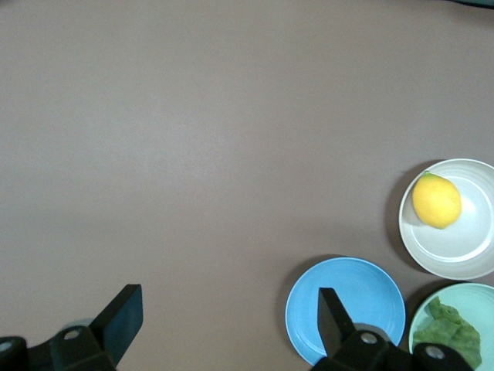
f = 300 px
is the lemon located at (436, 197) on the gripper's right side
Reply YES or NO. YES
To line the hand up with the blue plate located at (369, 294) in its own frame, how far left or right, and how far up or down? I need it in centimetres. right: 21.3 centimetres, down: 14.5 centimetres
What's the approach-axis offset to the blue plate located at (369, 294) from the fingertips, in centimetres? approx. 32.9 centimetres
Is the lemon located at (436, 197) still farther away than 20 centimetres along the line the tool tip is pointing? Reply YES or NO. YES
